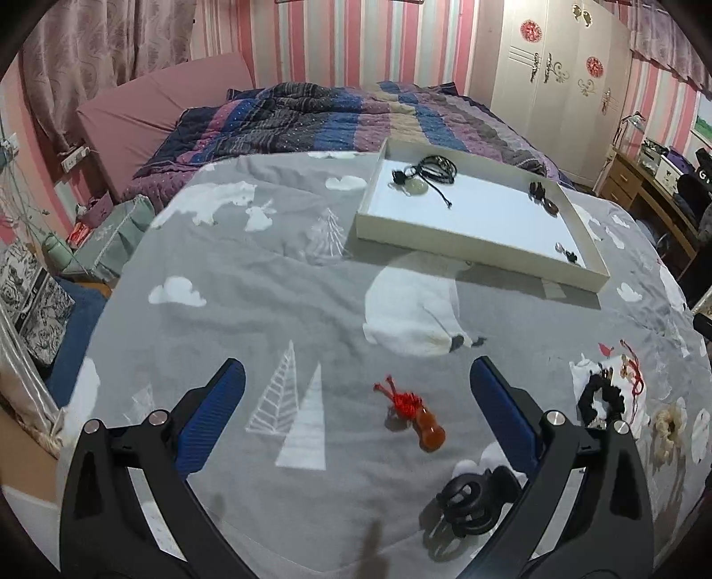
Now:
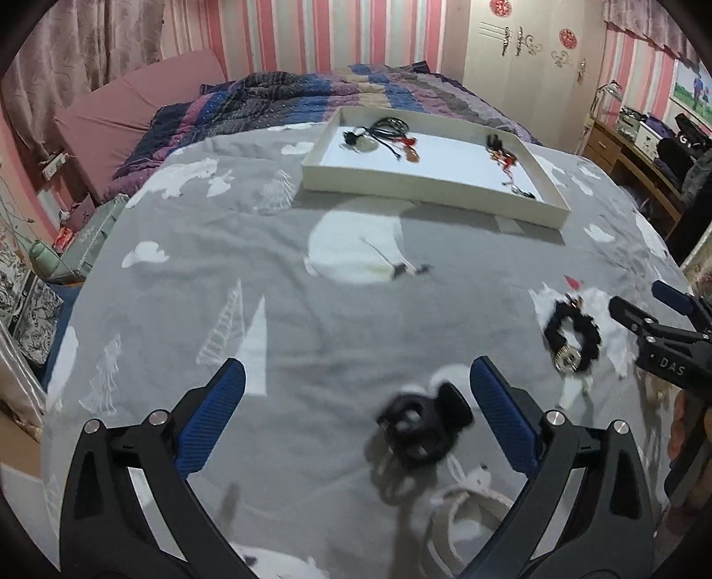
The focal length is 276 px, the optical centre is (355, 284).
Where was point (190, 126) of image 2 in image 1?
[216, 132]
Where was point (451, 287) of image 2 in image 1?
[503, 361]
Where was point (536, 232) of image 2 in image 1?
[577, 297]
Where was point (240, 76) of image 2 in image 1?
[268, 84]
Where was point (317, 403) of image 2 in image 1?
[377, 478]
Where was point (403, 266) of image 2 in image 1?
[460, 338]
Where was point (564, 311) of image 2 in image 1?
[597, 384]
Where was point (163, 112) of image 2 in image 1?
[189, 114]
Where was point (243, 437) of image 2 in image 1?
[300, 508]
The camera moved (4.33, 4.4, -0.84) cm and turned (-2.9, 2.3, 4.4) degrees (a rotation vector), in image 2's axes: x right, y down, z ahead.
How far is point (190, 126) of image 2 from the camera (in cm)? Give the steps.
In image 1: (216, 132)
Lens distortion: too large to triangulate
Estimated depth ≈ 110.9 cm
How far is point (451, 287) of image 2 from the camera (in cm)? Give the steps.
In image 1: (503, 361)
Lens distortion: too large to triangulate
Estimated depth ≈ 22.6 cm
